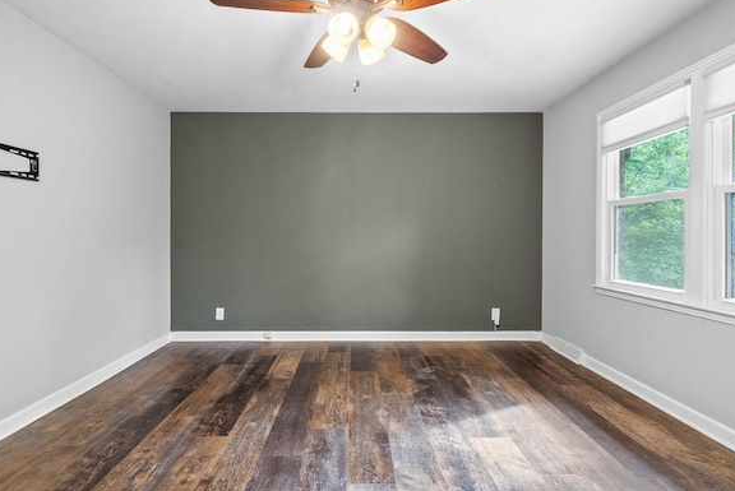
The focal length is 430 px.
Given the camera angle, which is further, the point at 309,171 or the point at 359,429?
the point at 309,171

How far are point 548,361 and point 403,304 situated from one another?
152cm

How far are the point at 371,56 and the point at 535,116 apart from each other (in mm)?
3075

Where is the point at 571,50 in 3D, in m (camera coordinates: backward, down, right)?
(-3.13, -1.43, 1.48)

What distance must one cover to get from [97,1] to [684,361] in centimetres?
416

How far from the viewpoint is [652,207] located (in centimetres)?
315

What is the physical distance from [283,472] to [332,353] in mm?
2084

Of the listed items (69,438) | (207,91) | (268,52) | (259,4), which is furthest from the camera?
(207,91)

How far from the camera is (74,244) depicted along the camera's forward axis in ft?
10.1

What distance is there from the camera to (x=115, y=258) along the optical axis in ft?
11.8

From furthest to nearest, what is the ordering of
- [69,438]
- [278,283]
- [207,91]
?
[278,283] > [207,91] > [69,438]

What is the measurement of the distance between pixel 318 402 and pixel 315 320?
1788mm

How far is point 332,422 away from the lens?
263cm

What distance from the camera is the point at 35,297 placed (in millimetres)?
2696

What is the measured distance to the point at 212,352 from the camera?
420 centimetres

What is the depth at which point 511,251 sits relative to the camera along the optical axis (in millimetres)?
4770

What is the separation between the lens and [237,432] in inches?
98.0

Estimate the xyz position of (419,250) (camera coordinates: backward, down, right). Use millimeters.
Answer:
(-4723, 54, 564)

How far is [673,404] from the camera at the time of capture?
110 inches

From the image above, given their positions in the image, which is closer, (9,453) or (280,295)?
(9,453)

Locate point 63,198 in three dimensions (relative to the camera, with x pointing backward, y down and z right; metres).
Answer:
(-2.95, -0.33, -2.12)

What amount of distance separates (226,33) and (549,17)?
209cm

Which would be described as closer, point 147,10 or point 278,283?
point 147,10
